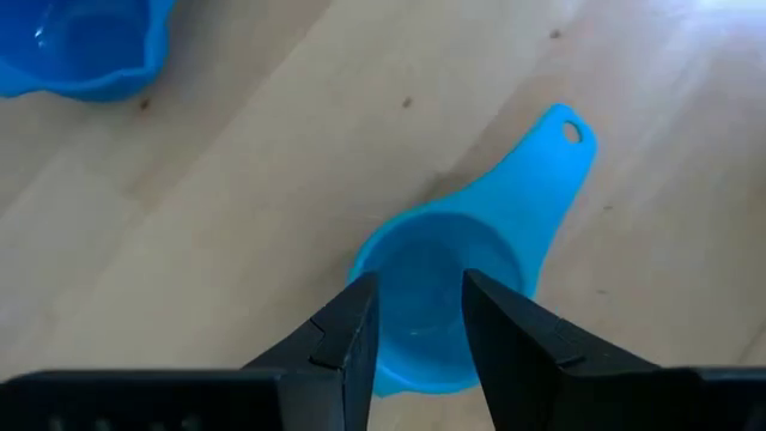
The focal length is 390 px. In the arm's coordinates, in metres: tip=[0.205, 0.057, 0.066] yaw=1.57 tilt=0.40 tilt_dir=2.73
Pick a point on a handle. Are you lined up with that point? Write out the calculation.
Handle: at (524, 192)
Where the gripper would land: (394, 269)
Error right in the image ~ 0.050 m
Error up in the image ~ 0.030 m
Image right, in the arm's axes = (cos(yaw), sin(yaw)) = (cos(1.57), sin(1.57)) = (0.001, 1.000)
Image up, in the arm's axes = (-sin(yaw), cos(yaw)) = (-1.000, 0.001)
Move = error right * image right + error up * image up = 0.050 * (0.001, 1.000) + 0.030 * (-1.000, 0.001) = (-0.030, 0.050) m
New position = tip + move = (0.205, 0.057) + (-0.030, 0.050) = (0.175, 0.107) m
Length of the move = sqrt((-0.030)**2 + 0.050**2) = 0.058 m
Lined up (within 0.02 m)? 0.058 >= 0.02, so no
